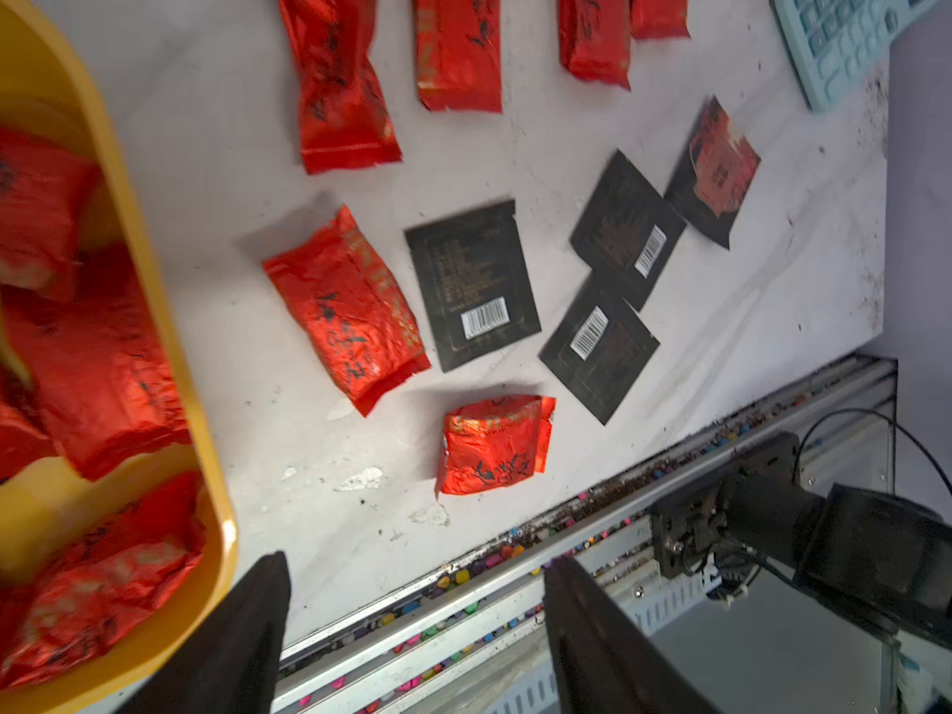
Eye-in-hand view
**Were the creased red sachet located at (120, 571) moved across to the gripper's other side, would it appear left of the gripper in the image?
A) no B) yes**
A

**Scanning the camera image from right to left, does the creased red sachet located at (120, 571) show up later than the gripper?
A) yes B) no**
A

